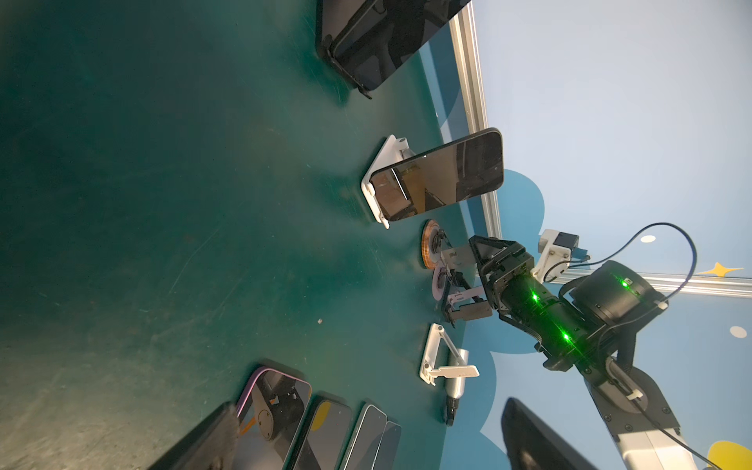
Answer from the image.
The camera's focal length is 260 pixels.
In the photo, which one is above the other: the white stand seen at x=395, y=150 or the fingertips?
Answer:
The white stand seen at x=395, y=150 appears above the fingertips in the photo.
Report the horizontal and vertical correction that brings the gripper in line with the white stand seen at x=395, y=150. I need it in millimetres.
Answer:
It needs 40 millimetres right and 49 millimetres up.
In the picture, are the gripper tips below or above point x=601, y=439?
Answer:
The gripper tips appear above point x=601, y=439 in the picture.
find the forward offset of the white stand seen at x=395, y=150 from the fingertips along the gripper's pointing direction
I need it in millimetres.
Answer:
About 334 millimetres, forward only.
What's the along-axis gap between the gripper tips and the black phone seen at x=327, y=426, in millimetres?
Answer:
The black phone seen at x=327, y=426: 123 millimetres.
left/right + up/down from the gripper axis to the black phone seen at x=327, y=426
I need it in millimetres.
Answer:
Shift 45 millimetres left and 196 millimetres down.
